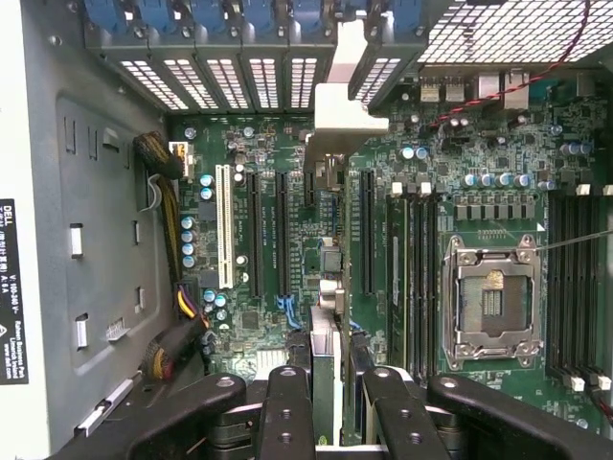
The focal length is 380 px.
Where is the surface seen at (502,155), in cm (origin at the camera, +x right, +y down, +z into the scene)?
(14.7, -5.9, 27.9)

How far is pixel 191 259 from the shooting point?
265 millimetres

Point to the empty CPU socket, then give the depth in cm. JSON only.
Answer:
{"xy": [492, 302], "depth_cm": 28.2}

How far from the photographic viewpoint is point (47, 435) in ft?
0.435

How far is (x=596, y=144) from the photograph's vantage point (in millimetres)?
282

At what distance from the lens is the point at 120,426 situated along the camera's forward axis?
0.268 ft

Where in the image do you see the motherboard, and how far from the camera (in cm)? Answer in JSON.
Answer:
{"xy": [479, 163], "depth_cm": 27.8}

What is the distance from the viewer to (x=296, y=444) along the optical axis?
0.074 m

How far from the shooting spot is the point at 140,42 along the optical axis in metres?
0.161

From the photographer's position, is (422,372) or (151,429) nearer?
(151,429)

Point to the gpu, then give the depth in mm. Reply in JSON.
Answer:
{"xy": [327, 379], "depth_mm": 127}

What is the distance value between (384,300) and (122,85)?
0.217 m

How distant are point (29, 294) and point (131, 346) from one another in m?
0.085

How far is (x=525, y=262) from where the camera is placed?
0.279 metres

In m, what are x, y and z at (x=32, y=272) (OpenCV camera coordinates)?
(-0.094, 0.013, 0.129)

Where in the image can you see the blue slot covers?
(211,13)

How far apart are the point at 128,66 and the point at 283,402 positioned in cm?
16.9

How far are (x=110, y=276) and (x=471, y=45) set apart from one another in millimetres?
232

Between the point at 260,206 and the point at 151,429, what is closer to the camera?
the point at 151,429

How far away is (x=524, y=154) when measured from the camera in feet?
0.917

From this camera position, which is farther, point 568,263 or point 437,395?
point 568,263
